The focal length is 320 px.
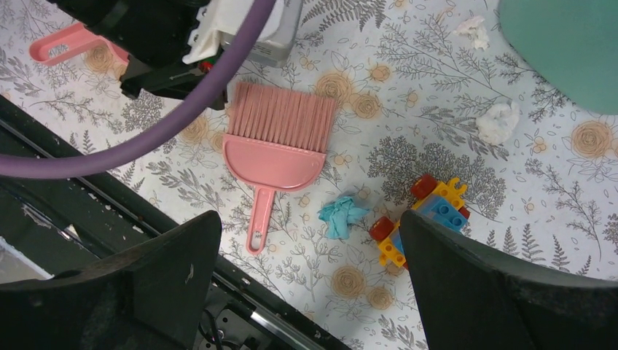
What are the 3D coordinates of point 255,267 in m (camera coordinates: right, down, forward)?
(-0.068, 0.107, 0.379)

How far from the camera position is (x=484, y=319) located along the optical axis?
76 millimetres

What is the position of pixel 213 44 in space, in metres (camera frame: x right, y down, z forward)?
(-0.065, -0.088, 0.206)

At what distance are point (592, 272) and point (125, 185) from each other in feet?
1.801

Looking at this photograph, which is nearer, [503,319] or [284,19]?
[503,319]

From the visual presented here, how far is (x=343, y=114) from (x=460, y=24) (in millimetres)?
157

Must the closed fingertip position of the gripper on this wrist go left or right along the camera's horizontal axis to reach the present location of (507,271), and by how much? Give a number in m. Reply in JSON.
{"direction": "right", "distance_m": 0.047}

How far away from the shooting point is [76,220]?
39.9 centimetres

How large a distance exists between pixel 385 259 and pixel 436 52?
23.3cm

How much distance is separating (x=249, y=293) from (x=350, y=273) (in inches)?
5.01

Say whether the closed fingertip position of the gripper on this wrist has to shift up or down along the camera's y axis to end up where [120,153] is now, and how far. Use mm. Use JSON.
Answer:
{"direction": "up", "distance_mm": 27}

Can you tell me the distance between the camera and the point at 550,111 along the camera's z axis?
33.4 centimetres

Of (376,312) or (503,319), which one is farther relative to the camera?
(376,312)

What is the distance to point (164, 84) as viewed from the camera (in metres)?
0.239

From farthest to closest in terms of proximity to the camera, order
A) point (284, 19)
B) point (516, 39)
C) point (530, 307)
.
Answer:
1. point (516, 39)
2. point (284, 19)
3. point (530, 307)

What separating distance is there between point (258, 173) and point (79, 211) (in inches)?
9.51

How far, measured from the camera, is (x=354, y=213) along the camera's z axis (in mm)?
341

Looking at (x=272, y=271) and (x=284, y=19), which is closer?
(x=284, y=19)

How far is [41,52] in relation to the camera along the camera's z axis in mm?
346

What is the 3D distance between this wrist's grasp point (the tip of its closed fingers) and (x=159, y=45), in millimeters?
162

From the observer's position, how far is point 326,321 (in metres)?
0.373

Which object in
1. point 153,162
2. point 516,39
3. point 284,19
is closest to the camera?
point 284,19

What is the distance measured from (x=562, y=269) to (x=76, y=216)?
582mm

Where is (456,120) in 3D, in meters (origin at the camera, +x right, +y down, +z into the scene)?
(0.159, -0.064, 0.345)

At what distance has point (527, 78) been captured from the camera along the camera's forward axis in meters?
0.335

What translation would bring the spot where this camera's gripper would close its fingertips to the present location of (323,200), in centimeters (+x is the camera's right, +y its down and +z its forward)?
(1.4, 0.7, 21.7)

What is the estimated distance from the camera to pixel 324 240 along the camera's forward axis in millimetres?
368
